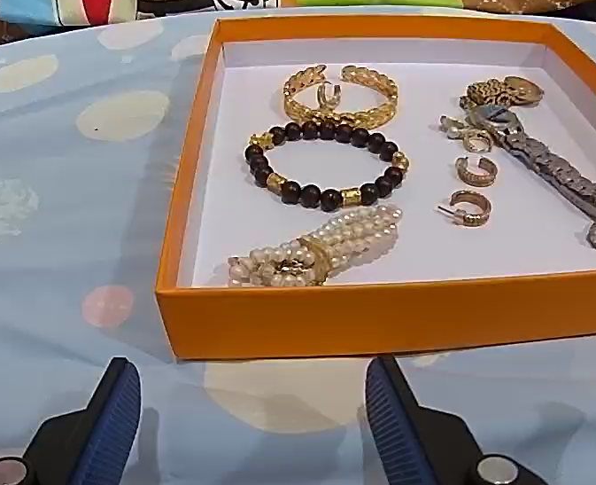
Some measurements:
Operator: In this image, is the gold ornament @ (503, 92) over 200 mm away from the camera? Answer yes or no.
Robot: Yes
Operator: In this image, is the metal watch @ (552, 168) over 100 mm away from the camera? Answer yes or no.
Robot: Yes
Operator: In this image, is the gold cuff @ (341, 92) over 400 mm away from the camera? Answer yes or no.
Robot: No
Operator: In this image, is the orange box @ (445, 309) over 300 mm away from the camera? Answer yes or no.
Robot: No
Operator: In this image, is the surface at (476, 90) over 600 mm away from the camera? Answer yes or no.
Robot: No
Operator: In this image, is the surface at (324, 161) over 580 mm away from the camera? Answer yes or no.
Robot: No
